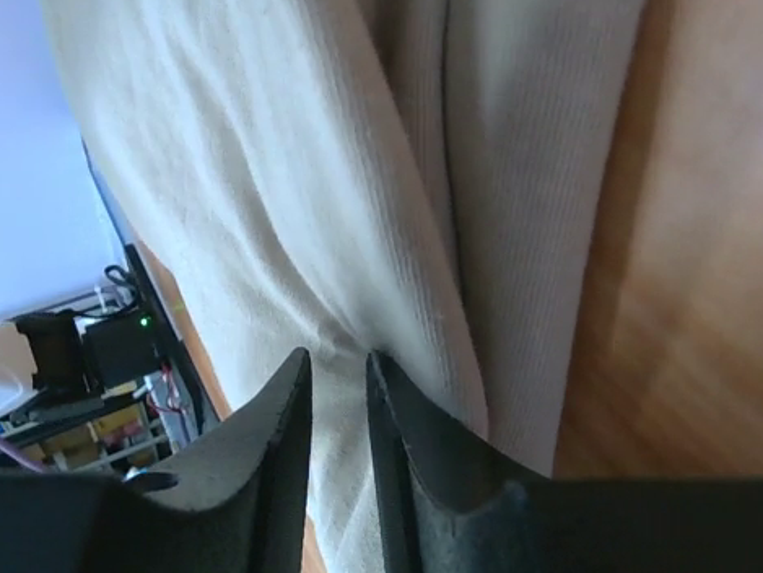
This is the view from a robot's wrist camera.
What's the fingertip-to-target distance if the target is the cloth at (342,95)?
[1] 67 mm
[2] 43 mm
[1] 67 mm

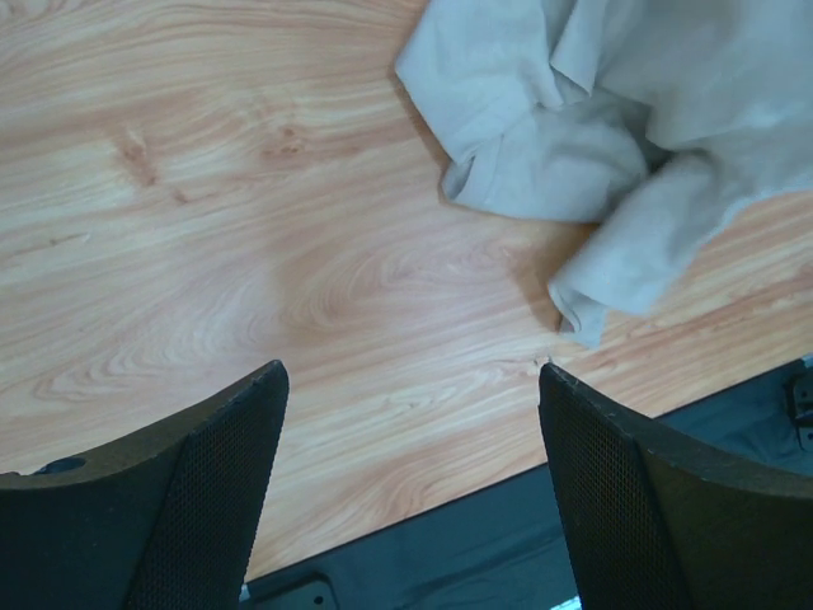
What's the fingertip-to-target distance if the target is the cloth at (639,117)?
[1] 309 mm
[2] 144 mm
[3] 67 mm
[1] 309 mm

